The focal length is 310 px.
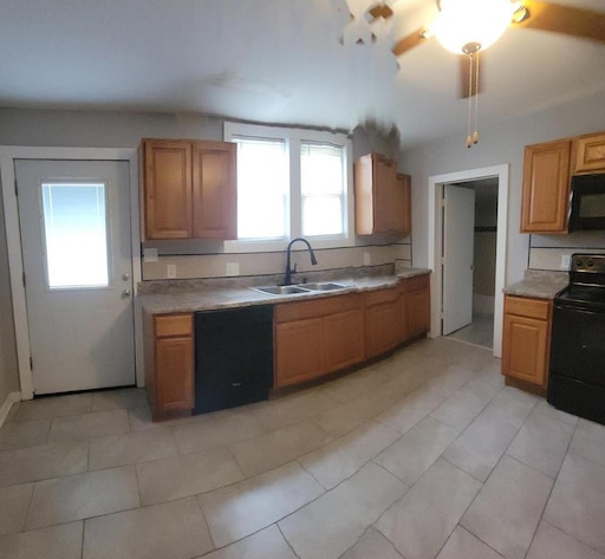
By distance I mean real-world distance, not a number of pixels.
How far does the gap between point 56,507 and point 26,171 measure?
2.22 m

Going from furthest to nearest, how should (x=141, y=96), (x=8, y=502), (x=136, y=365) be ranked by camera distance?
(x=136, y=365) > (x=141, y=96) > (x=8, y=502)

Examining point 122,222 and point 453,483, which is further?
point 122,222

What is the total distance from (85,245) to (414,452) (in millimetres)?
2719

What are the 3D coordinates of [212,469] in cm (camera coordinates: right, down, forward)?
(-49, 101, 166)

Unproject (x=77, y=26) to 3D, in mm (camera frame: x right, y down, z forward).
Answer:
(-1076, -1202, 1408)

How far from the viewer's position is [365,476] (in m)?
1.65

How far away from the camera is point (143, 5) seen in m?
1.32

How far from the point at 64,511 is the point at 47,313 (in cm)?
155

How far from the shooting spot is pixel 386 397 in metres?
2.46

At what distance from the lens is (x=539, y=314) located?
2.47m

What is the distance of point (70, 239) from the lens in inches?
92.6

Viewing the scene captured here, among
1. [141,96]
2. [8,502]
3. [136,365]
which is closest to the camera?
[8,502]

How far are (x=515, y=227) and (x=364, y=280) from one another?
4.68ft

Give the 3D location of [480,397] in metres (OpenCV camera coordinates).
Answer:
(1.31, 0.88, 2.47)

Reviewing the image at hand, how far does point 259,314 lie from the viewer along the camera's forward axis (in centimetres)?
230

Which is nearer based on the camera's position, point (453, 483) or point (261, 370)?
point (453, 483)

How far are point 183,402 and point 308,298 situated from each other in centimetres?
116

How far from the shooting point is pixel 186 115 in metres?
2.52

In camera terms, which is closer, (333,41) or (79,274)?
(333,41)

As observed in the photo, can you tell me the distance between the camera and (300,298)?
95.6 inches

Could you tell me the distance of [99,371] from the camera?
2.49 metres

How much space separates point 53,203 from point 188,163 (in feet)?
3.63
